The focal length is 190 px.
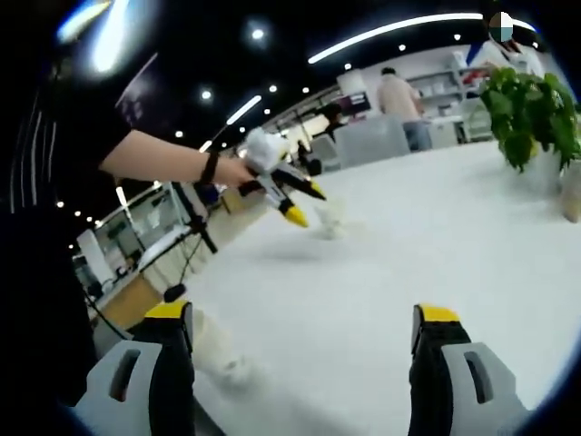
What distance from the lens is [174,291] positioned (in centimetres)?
50.4

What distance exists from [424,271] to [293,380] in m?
0.238

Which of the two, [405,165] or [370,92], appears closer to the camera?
[405,165]

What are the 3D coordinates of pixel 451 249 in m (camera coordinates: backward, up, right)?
(-0.243, -0.047, 0.249)

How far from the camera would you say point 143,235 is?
4.462 metres

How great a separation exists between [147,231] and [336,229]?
632.4cm

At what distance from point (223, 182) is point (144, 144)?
0.177 meters

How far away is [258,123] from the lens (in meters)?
5.448

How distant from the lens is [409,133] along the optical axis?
1.864m

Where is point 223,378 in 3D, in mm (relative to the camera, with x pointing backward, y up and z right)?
(-173, -204, -99)

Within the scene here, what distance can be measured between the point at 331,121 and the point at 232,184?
219.5cm

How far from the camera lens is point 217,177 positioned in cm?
33.0

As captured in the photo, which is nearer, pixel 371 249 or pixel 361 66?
pixel 371 249

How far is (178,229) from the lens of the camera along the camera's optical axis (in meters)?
0.699

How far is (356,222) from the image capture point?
0.480 metres

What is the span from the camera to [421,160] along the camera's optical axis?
0.714m

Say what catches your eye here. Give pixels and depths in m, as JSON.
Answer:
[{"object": "small blurred cup", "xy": [331, 216], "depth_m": 0.424}, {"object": "pale cup", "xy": [211, 343], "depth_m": 0.168}]

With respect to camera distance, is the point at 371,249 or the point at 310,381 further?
the point at 371,249
